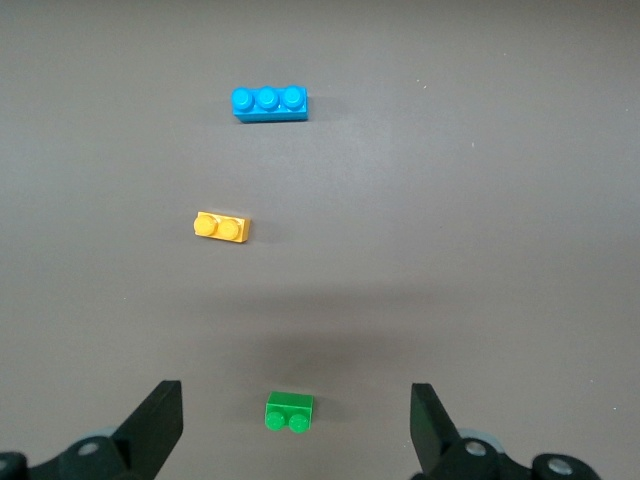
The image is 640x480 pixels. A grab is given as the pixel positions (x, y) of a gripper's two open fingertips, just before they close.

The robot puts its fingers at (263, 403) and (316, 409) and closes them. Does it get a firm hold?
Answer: Yes

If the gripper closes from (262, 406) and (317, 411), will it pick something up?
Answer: Yes

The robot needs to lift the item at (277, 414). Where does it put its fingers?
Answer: [[259, 410], [320, 410]]

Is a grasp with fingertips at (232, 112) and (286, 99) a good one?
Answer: No

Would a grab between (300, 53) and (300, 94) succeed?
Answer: No

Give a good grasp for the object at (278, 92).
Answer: [[270, 84], [271, 124]]

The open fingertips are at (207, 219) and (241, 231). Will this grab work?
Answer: No

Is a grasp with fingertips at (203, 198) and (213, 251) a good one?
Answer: Yes

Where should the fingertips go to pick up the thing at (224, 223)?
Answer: [[222, 244], [226, 208]]

